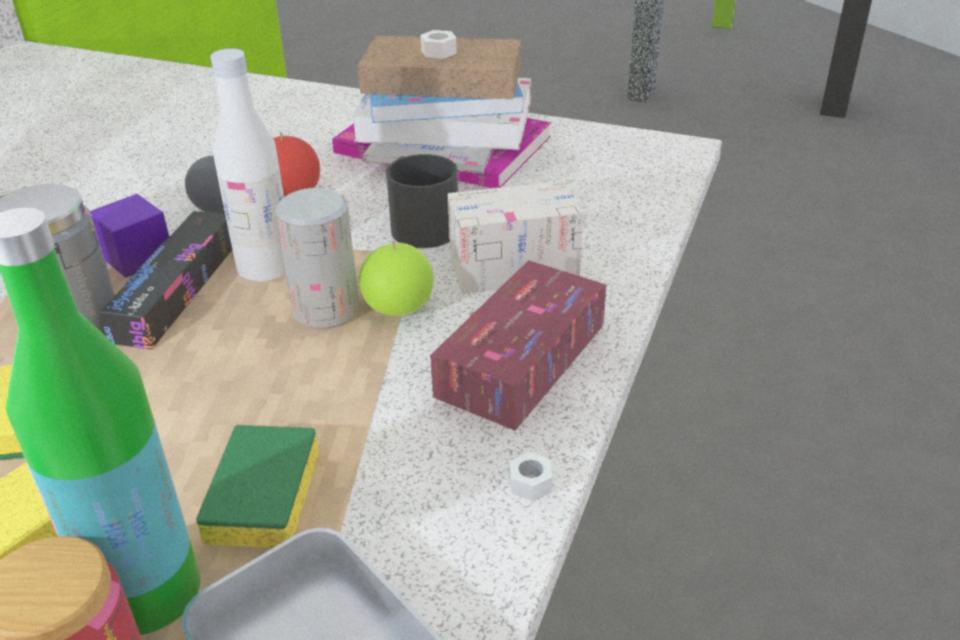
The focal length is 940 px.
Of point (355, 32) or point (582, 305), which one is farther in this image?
point (355, 32)

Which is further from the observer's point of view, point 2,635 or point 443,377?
point 443,377

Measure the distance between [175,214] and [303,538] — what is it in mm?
561

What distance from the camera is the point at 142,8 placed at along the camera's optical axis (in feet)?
5.963

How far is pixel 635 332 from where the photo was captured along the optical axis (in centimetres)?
90.0

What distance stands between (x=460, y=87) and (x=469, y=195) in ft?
0.758

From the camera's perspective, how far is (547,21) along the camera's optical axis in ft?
12.672

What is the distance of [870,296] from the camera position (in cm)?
226.6

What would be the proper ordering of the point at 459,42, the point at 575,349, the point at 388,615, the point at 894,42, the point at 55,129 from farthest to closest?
the point at 894,42 > the point at 55,129 > the point at 459,42 > the point at 575,349 > the point at 388,615

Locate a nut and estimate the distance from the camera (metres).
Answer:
(438,44), 1.133 metres

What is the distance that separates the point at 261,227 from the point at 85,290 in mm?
177

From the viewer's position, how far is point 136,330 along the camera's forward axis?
87.8 cm

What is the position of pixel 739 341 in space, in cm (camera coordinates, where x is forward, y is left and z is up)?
(213.4, -58.8, -4.9)

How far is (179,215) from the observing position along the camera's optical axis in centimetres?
109.4

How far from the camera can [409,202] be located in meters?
0.996

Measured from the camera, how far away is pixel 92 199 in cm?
112.8

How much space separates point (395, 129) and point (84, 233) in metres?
0.431

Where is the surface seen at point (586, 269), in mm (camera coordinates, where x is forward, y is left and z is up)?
(989, -112, 53)
